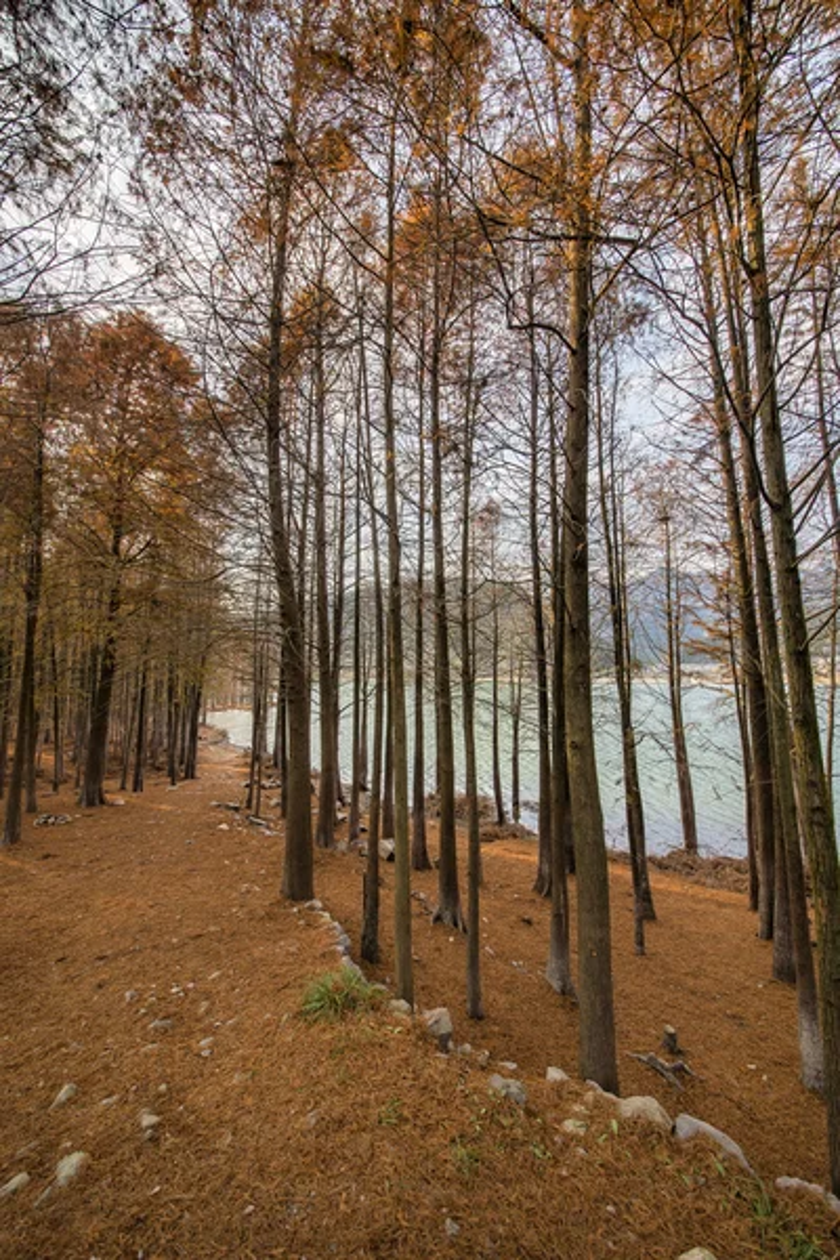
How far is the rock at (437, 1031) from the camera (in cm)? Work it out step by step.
Endpoints: (434, 1008), (445, 1052)
Actual size ≈ 30.1 cm
Apparent size = √((445 - 434)² + (1052 - 1008)²) = 45 px
Focal length ≈ 480 px
Depth = focal length × actual size / apparent size = 480 × 30.1 / 45 = 321.1 cm
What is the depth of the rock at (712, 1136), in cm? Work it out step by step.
Endpoints: (672, 1131), (752, 1169)
Actual size ≈ 43.9 cm
Apparent size = √((752 - 672)² + (1169 - 1131)²) = 89 px
Depth = focal length × actual size / apparent size = 480 × 43.9 / 89 = 236.8 cm
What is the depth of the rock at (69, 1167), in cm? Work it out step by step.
Endpoints: (87, 1153), (56, 1186)
Actual size ≈ 20.0 cm
Apparent size = √((87 - 56)² + (1186 - 1153)²) = 45 px
Depth = focal length × actual size / apparent size = 480 × 20.0 / 45 = 213.3 cm
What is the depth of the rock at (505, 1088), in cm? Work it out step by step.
Endpoints: (488, 1080), (527, 1097)
Actual size ≈ 23.1 cm
Apparent size = √((527 - 488)² + (1097 - 1080)²) = 43 px
Depth = focal length × actual size / apparent size = 480 × 23.1 / 43 = 257.9 cm
